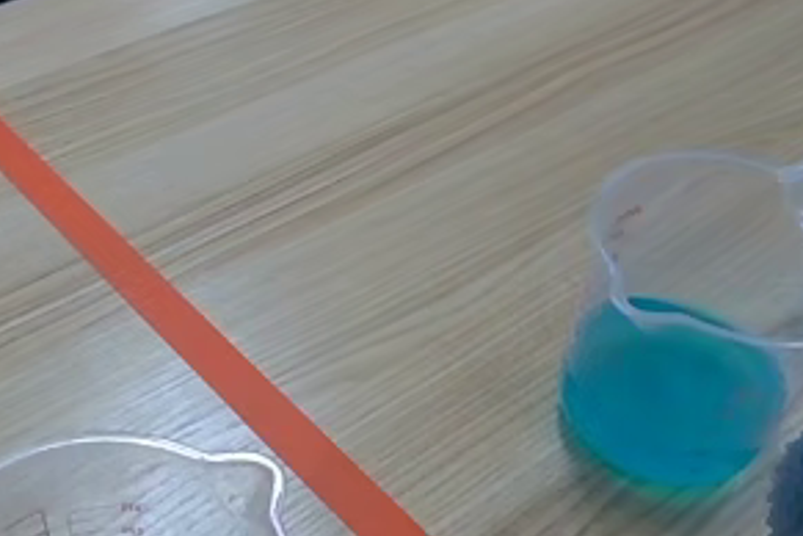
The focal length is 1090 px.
with the blue-liquid cup as reference, is the blue liquid up or down in the image
Down
I'm curious, is the blue liquid narrower than 100mm? (yes/no)
Yes
